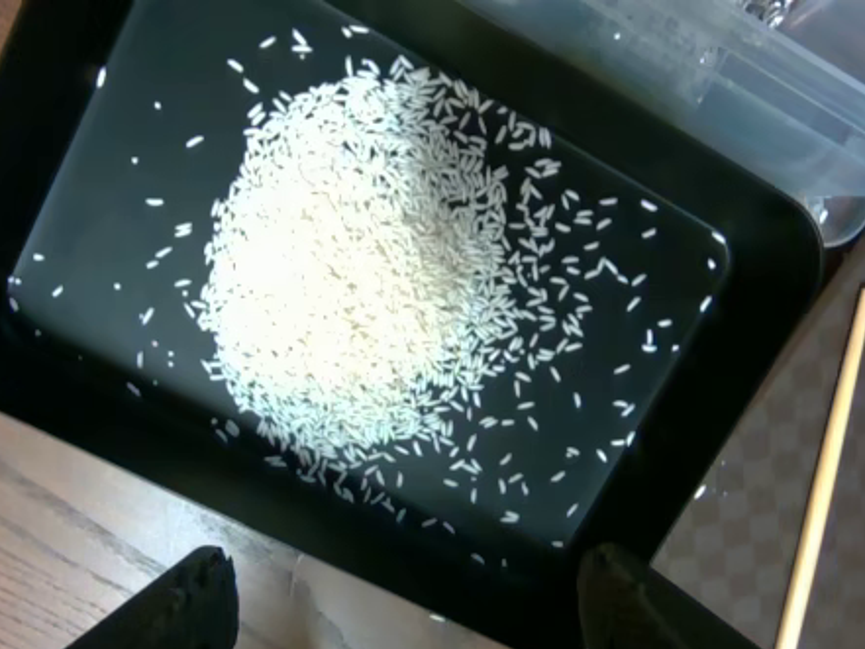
Exercise: find the lateral displacement from the fingertips to the black tray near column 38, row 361.
Left 142 millimetres.
How far do the arm's fingertips sit from the chopstick?
~257 millimetres.
How far does the arm still need to advance before the fingertips are even with the black tray?
~149 millimetres.
